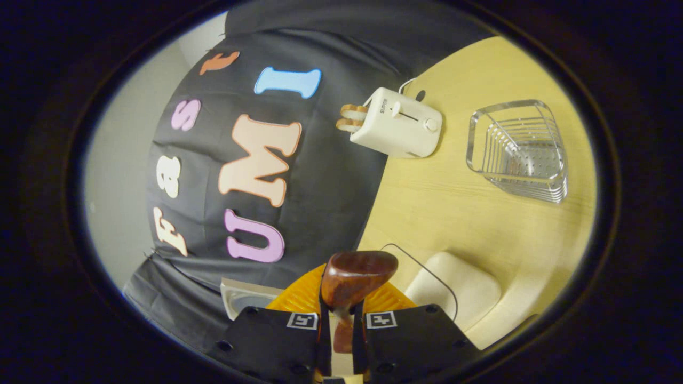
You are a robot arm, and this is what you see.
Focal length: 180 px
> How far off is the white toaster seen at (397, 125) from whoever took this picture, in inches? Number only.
10.8
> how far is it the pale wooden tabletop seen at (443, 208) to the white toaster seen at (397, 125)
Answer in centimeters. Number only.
19.2
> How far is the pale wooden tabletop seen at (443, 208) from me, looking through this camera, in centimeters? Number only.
27.8
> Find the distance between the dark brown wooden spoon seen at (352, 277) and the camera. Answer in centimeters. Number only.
6.7
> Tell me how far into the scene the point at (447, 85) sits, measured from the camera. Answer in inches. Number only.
11.0
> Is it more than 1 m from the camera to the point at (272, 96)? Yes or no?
no
